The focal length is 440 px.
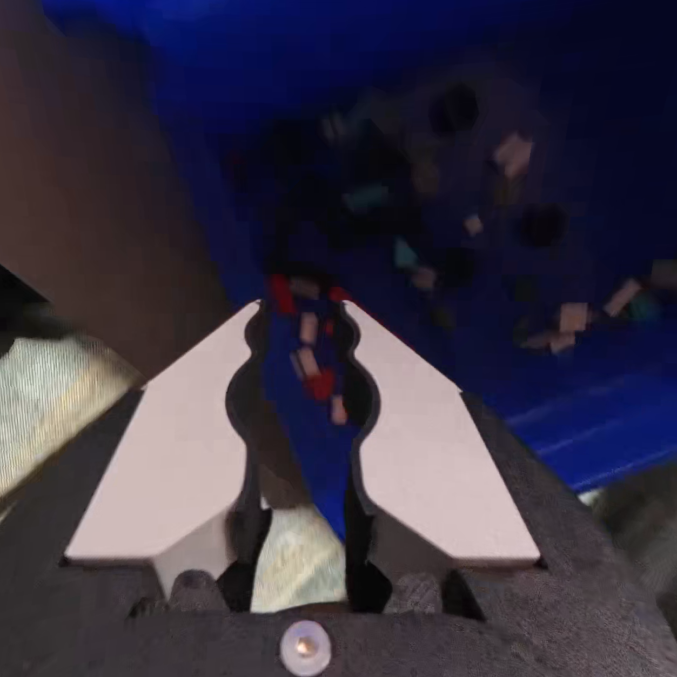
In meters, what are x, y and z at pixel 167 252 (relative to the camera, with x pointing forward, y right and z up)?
(0.234, -0.096, 0.047)

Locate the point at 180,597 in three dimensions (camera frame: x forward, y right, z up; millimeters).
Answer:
(56, -21, -35)

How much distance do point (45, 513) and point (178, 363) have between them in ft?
0.140

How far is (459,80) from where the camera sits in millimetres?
241

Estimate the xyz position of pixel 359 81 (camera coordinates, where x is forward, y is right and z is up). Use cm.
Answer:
(22.5, 0.9, 13.0)

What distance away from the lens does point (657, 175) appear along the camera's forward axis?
274 mm

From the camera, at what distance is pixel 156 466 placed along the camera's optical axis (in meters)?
0.074

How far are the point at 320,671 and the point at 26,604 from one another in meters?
0.039

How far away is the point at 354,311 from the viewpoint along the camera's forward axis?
0.127 m

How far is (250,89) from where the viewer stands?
18.7cm

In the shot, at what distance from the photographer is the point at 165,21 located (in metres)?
0.127

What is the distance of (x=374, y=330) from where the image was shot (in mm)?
119

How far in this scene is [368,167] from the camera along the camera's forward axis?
24.1cm

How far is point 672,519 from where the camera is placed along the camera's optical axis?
3.916 ft
